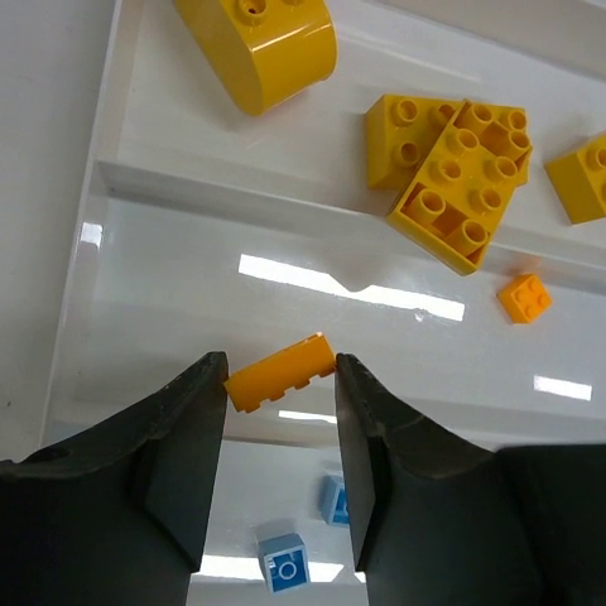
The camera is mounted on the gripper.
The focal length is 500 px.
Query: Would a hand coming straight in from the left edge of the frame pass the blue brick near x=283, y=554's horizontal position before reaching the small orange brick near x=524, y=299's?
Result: yes
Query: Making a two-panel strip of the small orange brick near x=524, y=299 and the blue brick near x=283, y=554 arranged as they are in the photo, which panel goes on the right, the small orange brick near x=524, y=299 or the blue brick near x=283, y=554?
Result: the small orange brick
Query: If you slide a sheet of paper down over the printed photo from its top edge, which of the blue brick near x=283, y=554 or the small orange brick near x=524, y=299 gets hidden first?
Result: the small orange brick
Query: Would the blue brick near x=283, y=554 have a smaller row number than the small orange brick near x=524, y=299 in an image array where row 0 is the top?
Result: no
